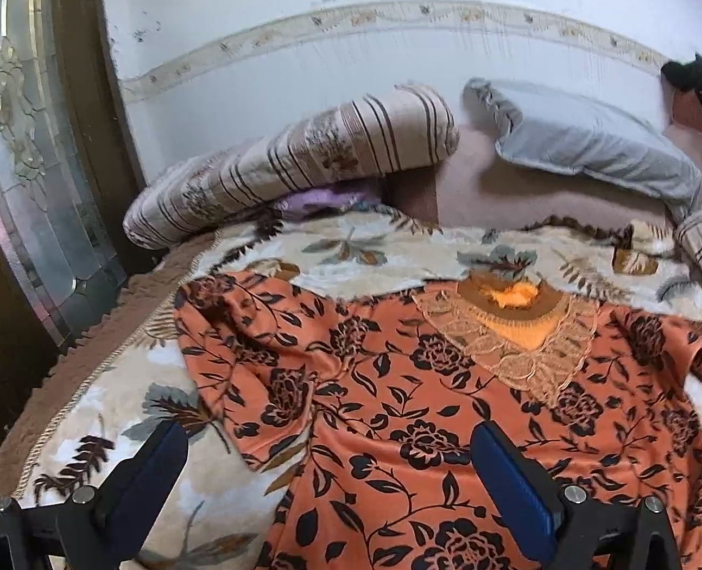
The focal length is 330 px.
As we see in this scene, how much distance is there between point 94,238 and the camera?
0.806m

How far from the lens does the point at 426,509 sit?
0.716 feet

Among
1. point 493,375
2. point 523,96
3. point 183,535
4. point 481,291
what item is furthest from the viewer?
point 523,96

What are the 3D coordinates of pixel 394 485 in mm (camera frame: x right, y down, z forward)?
(40, 166, 240)

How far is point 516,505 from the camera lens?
68mm

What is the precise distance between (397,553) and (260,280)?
1.090 ft

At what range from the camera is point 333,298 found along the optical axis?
49.7 cm

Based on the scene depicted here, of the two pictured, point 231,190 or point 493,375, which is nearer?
point 493,375

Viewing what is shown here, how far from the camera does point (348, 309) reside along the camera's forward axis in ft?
1.480

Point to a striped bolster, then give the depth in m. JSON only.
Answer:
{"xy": [305, 154], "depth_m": 0.553}

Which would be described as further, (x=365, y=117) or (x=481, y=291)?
(x=365, y=117)

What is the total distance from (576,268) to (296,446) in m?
0.556

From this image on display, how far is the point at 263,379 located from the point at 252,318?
0.240ft

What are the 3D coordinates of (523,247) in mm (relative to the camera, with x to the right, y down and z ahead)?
(329, -80, 576)

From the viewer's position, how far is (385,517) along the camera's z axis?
216mm

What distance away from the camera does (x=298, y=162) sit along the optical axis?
564 millimetres

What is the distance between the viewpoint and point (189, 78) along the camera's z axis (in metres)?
0.853

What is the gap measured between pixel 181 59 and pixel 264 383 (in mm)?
1092

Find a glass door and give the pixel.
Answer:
(35, 170)
